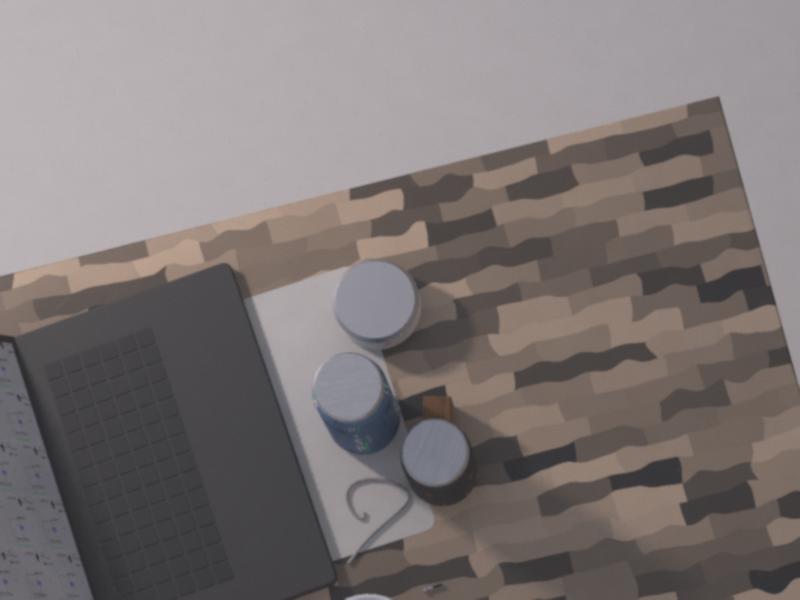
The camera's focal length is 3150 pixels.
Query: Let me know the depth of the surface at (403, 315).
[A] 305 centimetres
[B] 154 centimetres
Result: A
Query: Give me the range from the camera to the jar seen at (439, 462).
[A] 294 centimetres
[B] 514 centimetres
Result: A
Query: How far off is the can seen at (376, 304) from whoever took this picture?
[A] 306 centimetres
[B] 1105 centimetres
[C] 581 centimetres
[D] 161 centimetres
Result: A
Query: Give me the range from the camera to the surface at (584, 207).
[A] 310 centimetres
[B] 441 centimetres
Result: A
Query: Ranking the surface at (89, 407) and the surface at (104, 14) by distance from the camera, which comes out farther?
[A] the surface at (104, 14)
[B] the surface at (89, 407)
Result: A
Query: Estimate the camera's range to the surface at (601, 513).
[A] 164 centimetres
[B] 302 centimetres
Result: B
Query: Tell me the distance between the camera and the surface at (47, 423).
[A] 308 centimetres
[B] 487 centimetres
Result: A
